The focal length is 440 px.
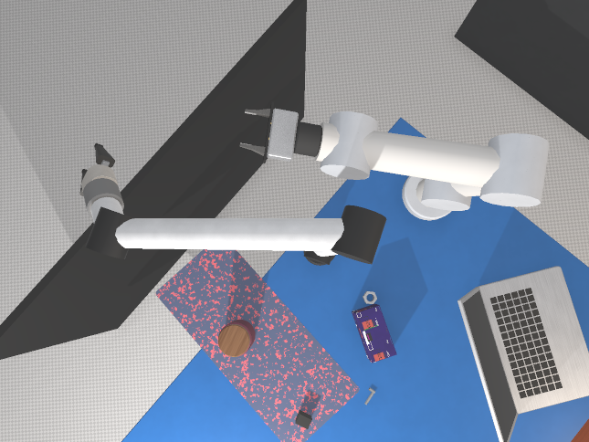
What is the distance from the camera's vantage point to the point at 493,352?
3.586 feet

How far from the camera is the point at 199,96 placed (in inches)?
75.23

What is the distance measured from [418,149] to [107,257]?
853mm

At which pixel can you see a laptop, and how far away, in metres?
(527,346), 1.141 metres

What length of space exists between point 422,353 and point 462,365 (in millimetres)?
108

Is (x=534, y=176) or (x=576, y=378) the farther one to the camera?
(x=576, y=378)

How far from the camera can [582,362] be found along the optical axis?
113.4 centimetres

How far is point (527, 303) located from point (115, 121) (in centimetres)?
170.1

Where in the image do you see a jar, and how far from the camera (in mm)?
[236,338], 1054 mm

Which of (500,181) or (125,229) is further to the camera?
(500,181)

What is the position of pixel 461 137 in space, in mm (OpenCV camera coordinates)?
(701, -351, 1872)

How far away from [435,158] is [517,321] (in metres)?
0.55

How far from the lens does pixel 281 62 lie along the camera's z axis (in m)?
1.26

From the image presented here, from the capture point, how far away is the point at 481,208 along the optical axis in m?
1.20

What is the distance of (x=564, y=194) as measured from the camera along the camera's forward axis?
6.019 ft

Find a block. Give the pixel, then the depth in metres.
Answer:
(303, 419), 1.103 metres

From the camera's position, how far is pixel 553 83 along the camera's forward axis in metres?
1.75

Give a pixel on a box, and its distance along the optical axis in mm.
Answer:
(373, 332), 1092 mm

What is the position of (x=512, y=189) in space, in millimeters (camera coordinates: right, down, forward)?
(411, -59, 838)

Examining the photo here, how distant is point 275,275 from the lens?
118.5 centimetres

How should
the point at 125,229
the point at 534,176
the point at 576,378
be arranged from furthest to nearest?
the point at 576,378 → the point at 534,176 → the point at 125,229
